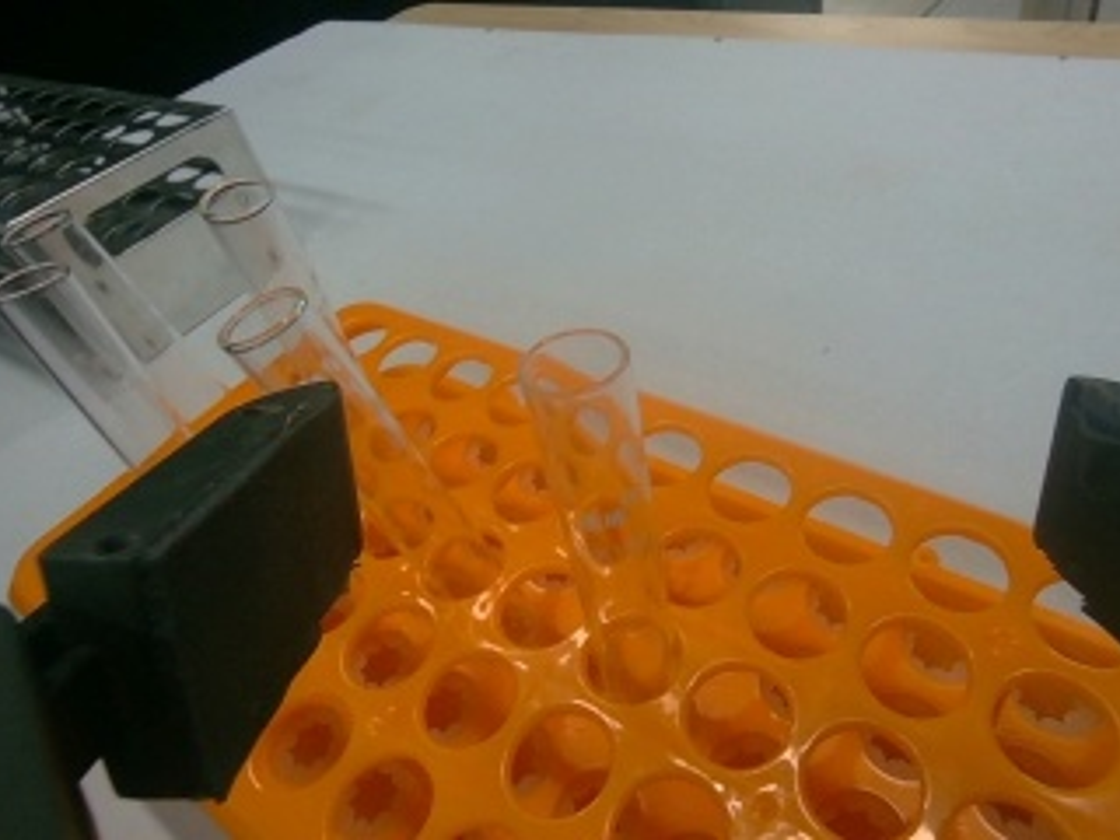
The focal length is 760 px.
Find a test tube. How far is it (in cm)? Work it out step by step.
Pixel: (43, 302)
Endpoints: (60, 387), (118, 336)
Apparent span = sqrt((118 - 60)^2 + (387 - 336)^2) = 77 px
Real span: about 1.5 cm
Depth = focal length * real span / apparent span = 760 * 1.5 / 77 = 14.8 cm
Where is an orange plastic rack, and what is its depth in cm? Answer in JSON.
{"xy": [897, 705], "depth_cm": 13.6}
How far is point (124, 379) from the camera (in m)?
0.158
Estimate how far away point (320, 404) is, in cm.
8.5
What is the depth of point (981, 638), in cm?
13.6
